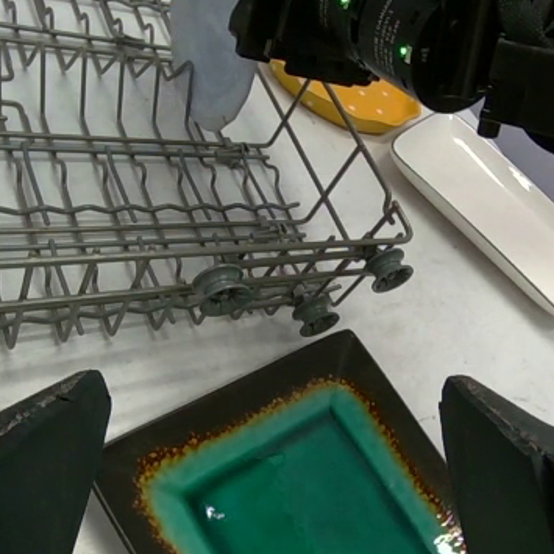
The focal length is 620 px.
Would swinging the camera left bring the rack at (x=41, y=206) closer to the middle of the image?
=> yes
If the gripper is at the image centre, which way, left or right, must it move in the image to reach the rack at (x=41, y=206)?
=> left
